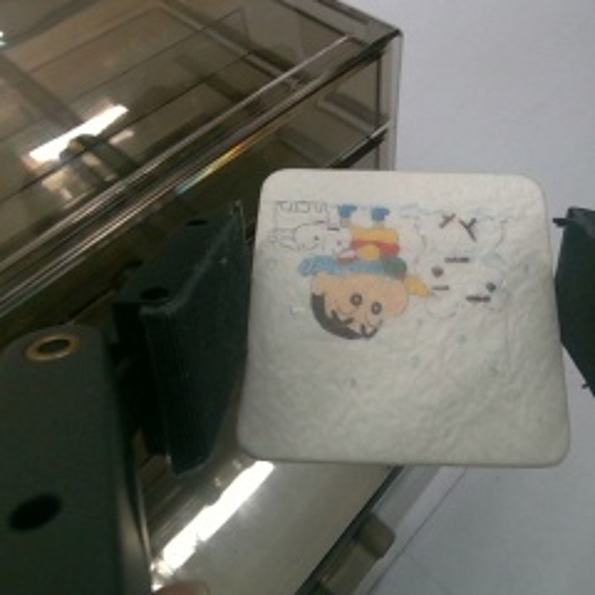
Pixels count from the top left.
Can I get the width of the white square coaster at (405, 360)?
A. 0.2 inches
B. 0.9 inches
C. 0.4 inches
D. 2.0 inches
D
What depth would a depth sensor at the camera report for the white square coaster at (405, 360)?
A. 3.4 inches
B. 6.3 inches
A
